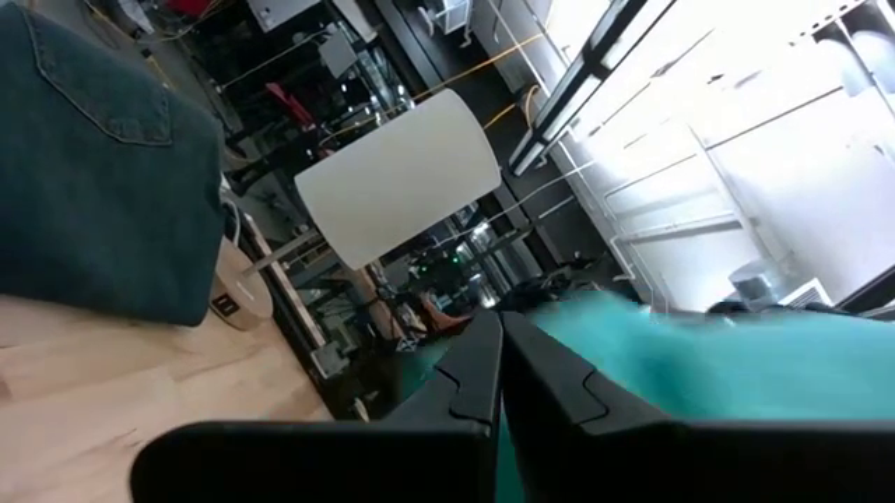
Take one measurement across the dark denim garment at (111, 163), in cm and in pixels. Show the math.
Real span: about 22.0 cm
Endpoints: (111, 55), (111, 313)
Span in the image = 313 - 55 = 258 px
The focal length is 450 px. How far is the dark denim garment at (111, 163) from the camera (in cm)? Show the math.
Distance from the camera = focal length * real span / span in the image = 450 * 22.0 / 258 = 38.4 cm
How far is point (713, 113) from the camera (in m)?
2.82
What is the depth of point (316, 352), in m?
0.82
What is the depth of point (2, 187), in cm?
27.5
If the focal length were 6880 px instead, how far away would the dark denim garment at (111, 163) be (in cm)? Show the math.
Distance from the camera = focal length * real span / span in the image = 6880 * 22.0 / 258 = 586.7 cm
